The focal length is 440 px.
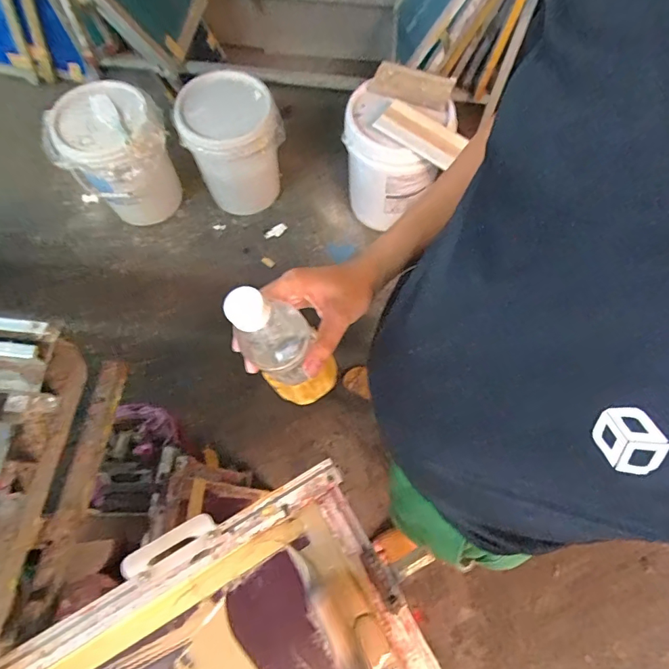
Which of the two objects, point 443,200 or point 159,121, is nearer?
point 443,200

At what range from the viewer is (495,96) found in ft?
4.593

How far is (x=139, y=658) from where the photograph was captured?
1.857ft

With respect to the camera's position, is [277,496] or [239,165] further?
[239,165]

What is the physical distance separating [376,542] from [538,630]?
47.2cm

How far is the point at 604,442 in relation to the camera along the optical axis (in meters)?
0.208

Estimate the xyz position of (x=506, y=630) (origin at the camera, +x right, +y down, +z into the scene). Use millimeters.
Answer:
(449, 773, 1162)

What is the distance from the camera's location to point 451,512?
1.414ft

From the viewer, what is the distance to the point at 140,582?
22.67 inches

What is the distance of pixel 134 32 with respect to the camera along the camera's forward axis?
1.382m

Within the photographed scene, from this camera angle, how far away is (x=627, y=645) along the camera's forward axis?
3.799 feet

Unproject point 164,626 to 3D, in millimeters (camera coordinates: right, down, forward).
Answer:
(-222, 383, 582)

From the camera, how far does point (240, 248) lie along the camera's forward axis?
1.600 m

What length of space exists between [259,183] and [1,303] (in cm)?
91.5

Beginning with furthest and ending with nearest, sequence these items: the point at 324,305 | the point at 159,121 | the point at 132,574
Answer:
the point at 159,121, the point at 132,574, the point at 324,305

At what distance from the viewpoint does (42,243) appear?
4.951 ft

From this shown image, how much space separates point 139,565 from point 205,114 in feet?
3.863

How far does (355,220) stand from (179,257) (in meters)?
0.648

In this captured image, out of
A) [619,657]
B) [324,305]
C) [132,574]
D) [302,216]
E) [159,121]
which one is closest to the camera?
[324,305]

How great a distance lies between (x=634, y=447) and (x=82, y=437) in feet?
2.251

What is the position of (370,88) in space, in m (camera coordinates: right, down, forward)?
(0.104, -0.710, 1.280)

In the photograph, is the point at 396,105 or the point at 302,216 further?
the point at 302,216

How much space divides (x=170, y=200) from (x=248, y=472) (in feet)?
3.076
